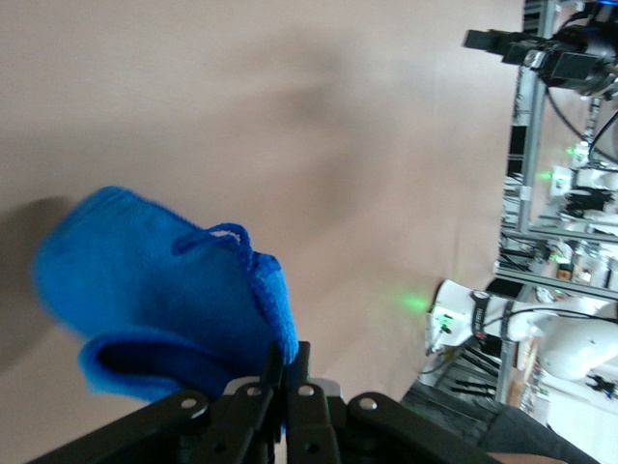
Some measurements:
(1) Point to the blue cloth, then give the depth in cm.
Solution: x=164, y=301, 21 centimeters
